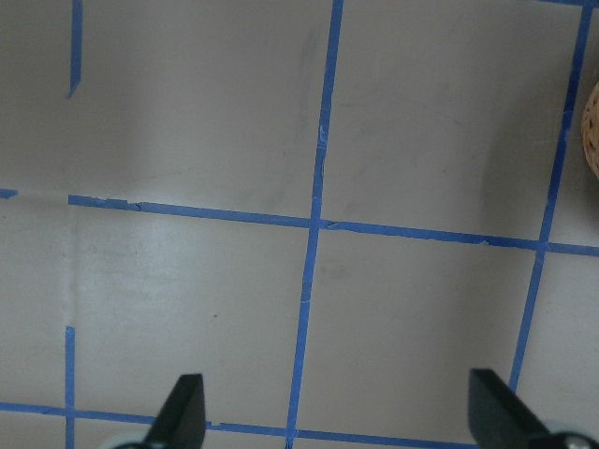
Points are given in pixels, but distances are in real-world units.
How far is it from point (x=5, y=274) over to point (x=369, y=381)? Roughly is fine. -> 40 cm
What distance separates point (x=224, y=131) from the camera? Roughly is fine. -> 42 cm
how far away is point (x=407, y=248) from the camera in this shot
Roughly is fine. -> 44 cm
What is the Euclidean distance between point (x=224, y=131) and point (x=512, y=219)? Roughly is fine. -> 30 cm
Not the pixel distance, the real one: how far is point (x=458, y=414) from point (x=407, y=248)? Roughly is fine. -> 20 cm
